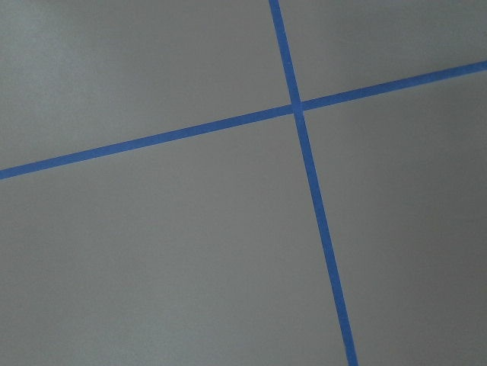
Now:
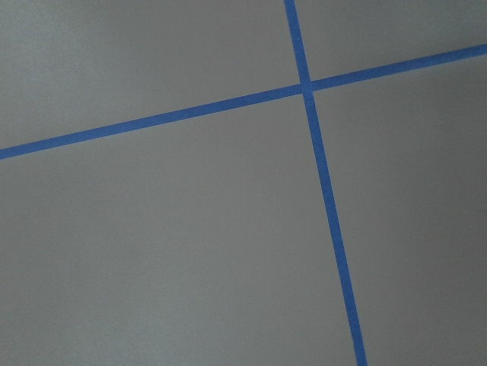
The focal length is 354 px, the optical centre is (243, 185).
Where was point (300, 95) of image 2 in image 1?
[292, 115]
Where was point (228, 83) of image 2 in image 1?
[225, 104]
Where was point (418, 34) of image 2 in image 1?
[399, 57]
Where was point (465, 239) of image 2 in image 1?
[449, 248]
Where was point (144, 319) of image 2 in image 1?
[146, 327]
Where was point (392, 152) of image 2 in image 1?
[378, 167]
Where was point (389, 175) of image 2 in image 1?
[375, 188]
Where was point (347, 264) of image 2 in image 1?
[338, 272]
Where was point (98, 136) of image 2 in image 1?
[104, 154]
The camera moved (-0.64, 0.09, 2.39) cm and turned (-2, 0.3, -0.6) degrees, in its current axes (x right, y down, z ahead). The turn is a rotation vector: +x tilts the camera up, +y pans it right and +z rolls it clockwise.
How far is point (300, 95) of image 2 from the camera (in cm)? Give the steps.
Same point in image 1: (292, 115)
Lens distortion: small
Corrected for the turn = (292, 115) rotated by (2, -0.3, 0.6) degrees = (291, 103)
Parallax in x = 291 - 300 = -9 px, too small to triangulate
Depth ≈ 34.5 cm
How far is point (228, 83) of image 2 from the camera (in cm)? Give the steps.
Same point in image 1: (225, 104)
Lens distortion: small
Corrected for the turn = (225, 104) rotated by (2, -0.3, 0.6) degrees = (224, 91)
Parallax in y = 91 - 83 = 8 px, too small to triangulate
Depth ≈ 34.8 cm
